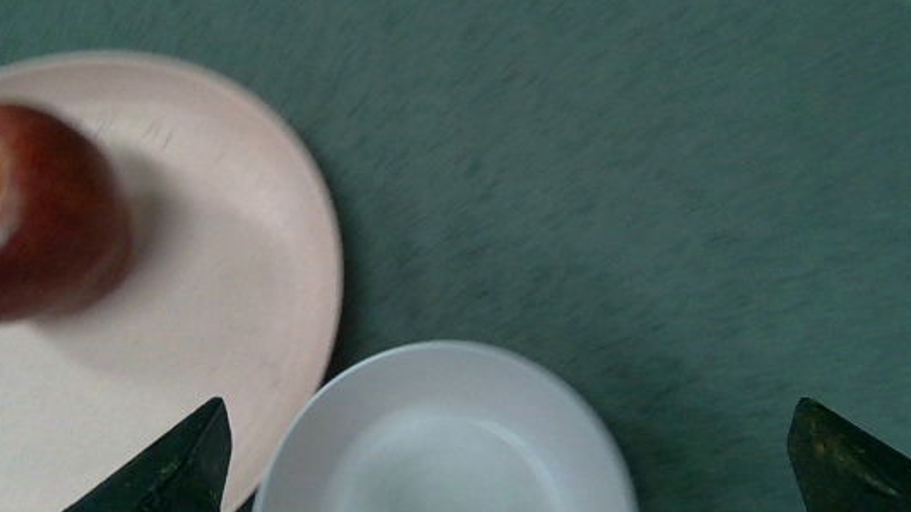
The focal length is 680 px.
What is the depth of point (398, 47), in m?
0.35
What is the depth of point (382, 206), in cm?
31.0
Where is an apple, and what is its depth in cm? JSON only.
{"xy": [12, 220], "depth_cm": 22.5}
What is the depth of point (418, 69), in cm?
34.1
